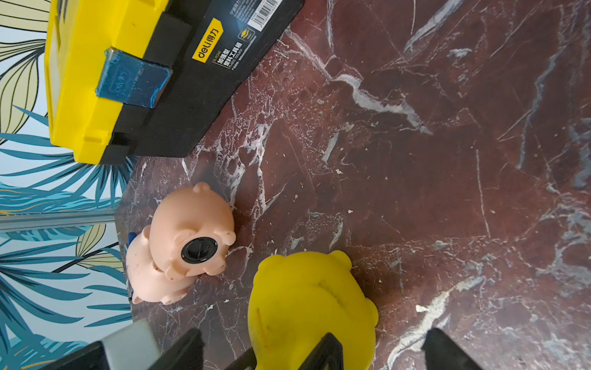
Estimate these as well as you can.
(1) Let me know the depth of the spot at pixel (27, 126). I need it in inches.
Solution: 21.7in
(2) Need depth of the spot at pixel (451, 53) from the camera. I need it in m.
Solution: 0.199m
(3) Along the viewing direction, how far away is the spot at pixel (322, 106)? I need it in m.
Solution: 0.285m
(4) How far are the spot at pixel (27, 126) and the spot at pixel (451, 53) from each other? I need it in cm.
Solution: 74.1cm
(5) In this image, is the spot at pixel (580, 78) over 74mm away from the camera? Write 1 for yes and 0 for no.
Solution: 1
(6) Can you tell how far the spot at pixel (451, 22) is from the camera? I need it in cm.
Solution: 19.9cm
